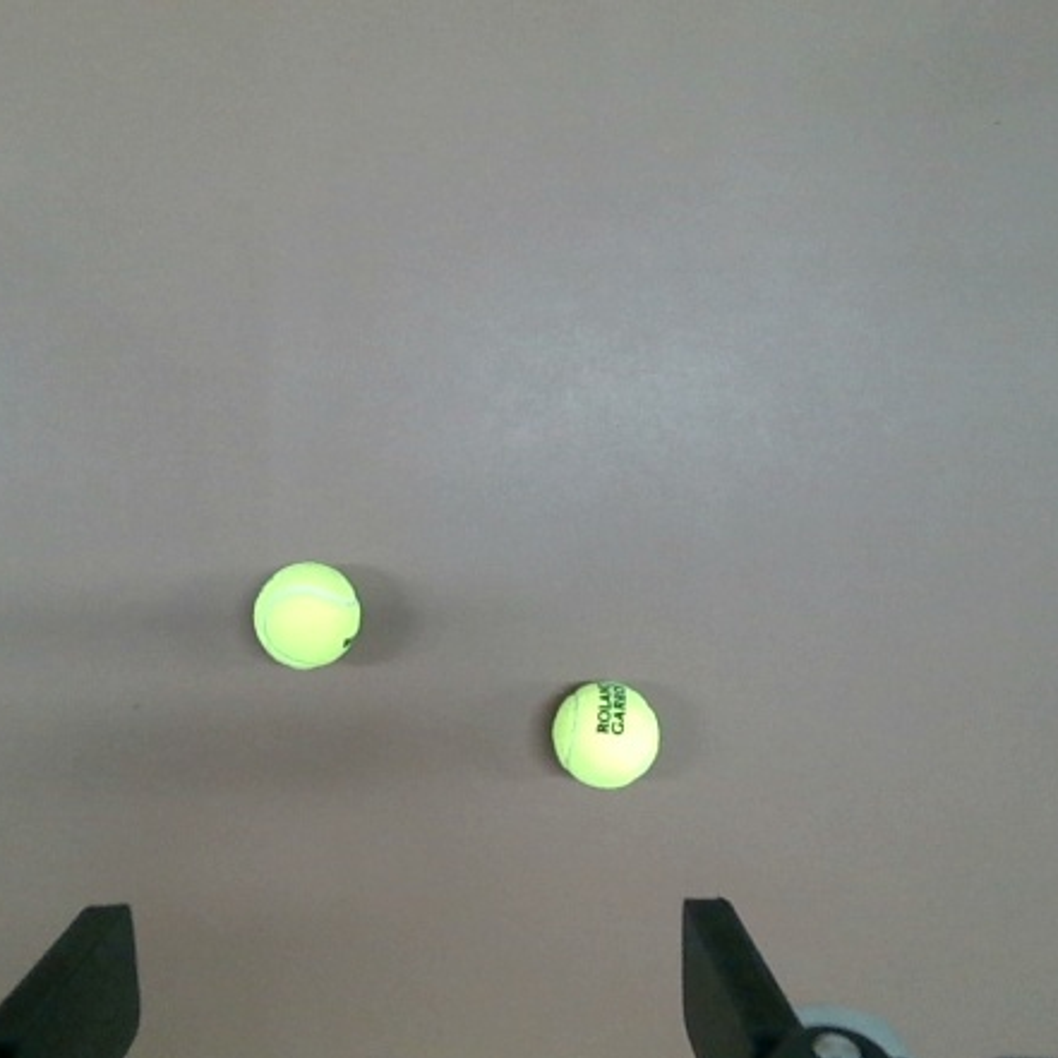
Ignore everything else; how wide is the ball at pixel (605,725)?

~6.7 centimeters

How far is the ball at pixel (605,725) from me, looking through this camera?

~58.3 centimeters

